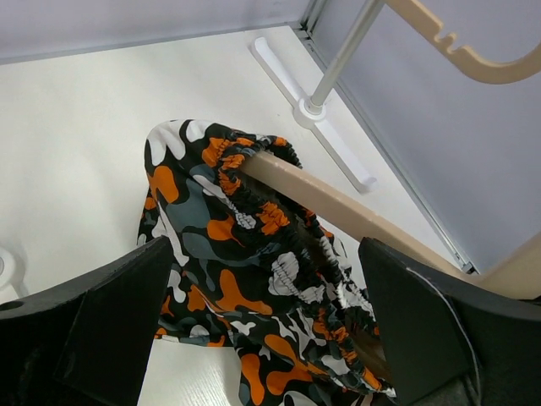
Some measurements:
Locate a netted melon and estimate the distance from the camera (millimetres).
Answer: I can't tell, because I don't see any netted melon.
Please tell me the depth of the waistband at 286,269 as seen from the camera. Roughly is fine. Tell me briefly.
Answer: Close to 201 millimeters.
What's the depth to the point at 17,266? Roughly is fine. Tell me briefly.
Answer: About 379 millimeters.
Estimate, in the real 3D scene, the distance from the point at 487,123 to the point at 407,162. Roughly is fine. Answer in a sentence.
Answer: I get 169 millimeters.
